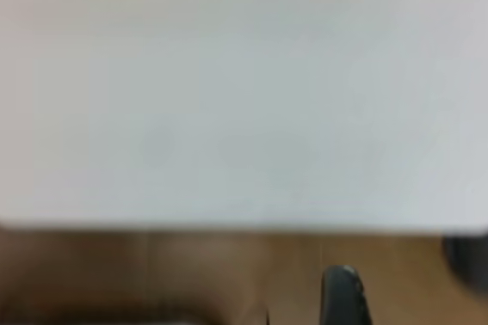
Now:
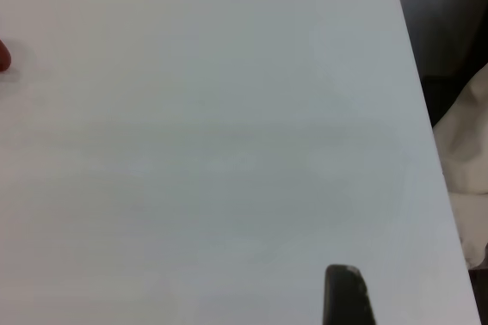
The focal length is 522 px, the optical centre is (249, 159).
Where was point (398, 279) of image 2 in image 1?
[430, 130]
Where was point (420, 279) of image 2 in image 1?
[454, 132]
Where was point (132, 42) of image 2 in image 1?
out of view
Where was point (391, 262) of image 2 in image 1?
[425, 111]
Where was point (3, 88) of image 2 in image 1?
out of view
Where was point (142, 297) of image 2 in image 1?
[147, 135]
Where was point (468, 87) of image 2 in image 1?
out of view
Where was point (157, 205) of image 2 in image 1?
[163, 30]
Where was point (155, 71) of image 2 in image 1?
out of view
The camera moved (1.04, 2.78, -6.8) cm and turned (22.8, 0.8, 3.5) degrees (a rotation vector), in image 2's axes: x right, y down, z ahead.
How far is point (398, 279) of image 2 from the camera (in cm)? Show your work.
Match in image 1: (430, 130)
Lens distortion: small
Corrected for the turn = (430, 130) rotated by (-22.8, -0.8, -3.5) degrees = (436, 333)
Shift in y = 333 - 279 = 54 px
Pixels from centre = 333 - 159 = 174 px
Depth = (focal length * move down - pixels from centre * move ahead) / shift = (522 * 2.78 - 174 * (-6.8)) / 54 = (1451.16 - (-1183.2)) / 54 = 2634.36 / 54 = 48.8 cm
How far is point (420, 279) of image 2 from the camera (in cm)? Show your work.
Match in image 1: (454, 132)
Lens distortion: small
Corrected for the turn = (454, 132) rotated by (-22.8, -0.8, -3.5) degrees = (461, 333)
Shift in y = 333 - 279 = 54 px
Pixels from centre = 333 - 159 = 174 px
Depth = (focal length * move down - pixels from centre * move ahead) / shift = (522 * 2.78 - 174 * (-6.8)) / 54 = (1451.16 - (-1183.2)) / 54 = 2634.36 / 54 = 48.8 cm
